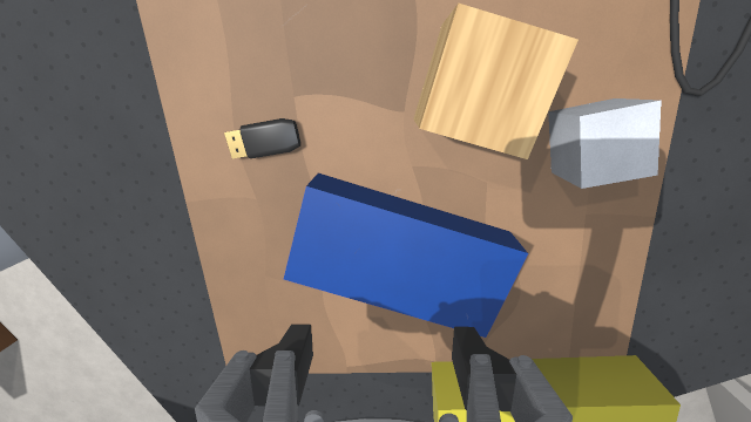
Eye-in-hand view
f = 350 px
### State whether the cube seen at 492,80 appears left or right of the gripper. Tell me briefly.
The answer is right.

### In gripper terms, how much left/right and up/down until the tool tip points at the block seen at 403,256 in centimetres? Tell me briefly.
Approximately 1.0 centimetres right and 2.1 centimetres up.

### In the camera on the hand, the block seen at 580,390 is how much up or down from the gripper center line in centimetres? Tell me briefly.
Jog 6.3 centimetres down.

### Which direction, left or right, aligns the end effector with the cube seen at 606,141? Tell me briefly.
I'd say right.

